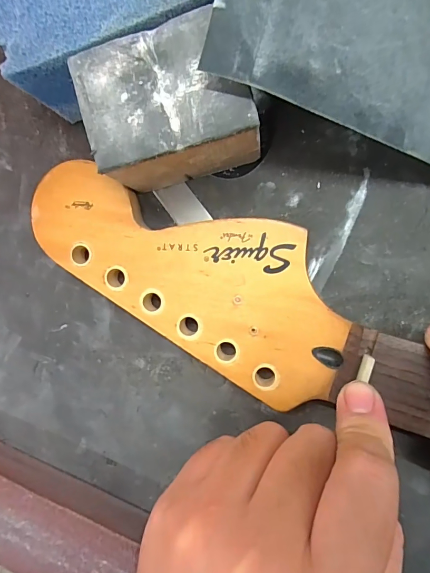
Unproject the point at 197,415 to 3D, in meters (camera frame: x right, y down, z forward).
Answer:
(-0.010, 0.075, 0.214)

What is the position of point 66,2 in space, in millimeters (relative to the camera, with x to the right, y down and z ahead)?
(-62, -119, 157)

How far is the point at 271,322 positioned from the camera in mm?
192

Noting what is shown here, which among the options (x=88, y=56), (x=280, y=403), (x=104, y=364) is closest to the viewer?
(x=88, y=56)

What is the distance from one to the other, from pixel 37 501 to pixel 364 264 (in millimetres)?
219

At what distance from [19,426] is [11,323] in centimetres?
6.6

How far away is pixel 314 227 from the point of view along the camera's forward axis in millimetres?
200

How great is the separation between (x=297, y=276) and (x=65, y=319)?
5.49 inches

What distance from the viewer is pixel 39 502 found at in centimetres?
20.3

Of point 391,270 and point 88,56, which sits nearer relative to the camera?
point 88,56

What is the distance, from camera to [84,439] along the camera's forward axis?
0.226 m

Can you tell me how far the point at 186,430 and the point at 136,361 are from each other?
5.0cm

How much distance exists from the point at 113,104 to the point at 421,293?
0.568 feet

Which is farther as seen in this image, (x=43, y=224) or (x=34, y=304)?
(x=34, y=304)

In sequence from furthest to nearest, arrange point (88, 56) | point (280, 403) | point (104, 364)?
point (104, 364), point (280, 403), point (88, 56)

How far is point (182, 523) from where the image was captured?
13.3 cm

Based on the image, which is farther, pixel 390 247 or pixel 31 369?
pixel 31 369

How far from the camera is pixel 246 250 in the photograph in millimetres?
191

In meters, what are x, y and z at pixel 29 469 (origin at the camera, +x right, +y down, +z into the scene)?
(-0.110, 0.109, 0.219)

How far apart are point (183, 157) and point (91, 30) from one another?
0.063 metres

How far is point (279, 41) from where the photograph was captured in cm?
13.9

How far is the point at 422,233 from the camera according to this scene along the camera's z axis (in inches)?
7.51

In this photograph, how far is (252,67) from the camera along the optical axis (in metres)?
0.140
